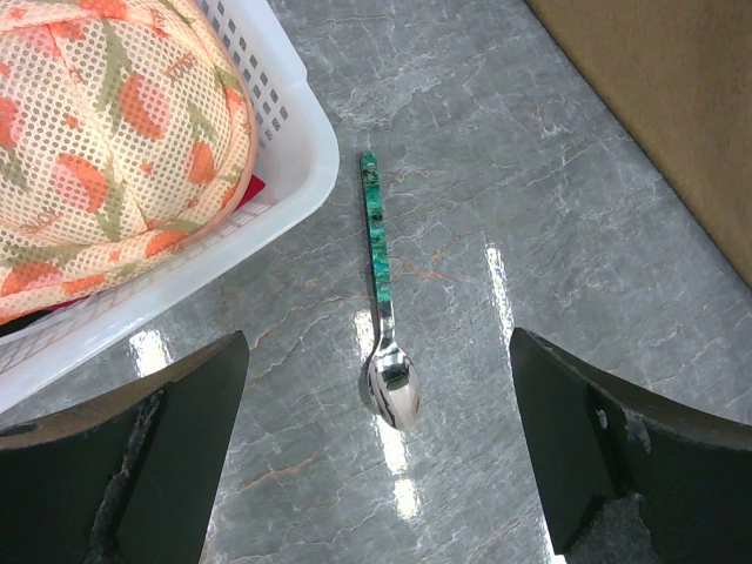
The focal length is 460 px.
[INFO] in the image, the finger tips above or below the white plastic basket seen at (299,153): Below
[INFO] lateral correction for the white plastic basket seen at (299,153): Left
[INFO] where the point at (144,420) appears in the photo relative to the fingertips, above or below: Below
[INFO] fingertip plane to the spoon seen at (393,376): 8.3 cm
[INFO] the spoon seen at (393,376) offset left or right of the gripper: Right 0.9 cm
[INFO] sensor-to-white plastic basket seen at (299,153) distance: 25.6 cm
